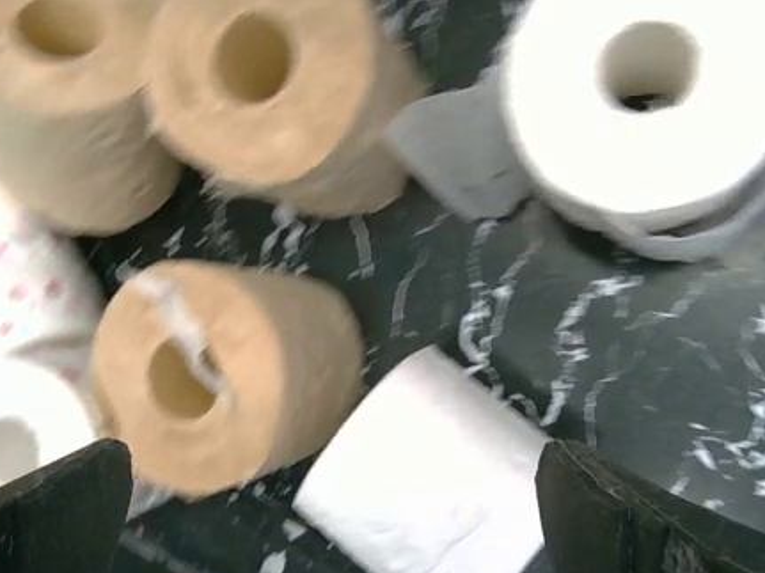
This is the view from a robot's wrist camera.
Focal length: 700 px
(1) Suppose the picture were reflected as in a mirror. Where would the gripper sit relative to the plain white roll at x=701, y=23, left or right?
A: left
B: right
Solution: B: right
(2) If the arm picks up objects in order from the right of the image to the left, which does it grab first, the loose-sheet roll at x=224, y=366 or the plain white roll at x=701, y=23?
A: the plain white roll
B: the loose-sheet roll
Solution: A: the plain white roll
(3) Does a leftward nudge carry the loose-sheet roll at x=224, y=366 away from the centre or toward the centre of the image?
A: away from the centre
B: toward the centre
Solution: A: away from the centre
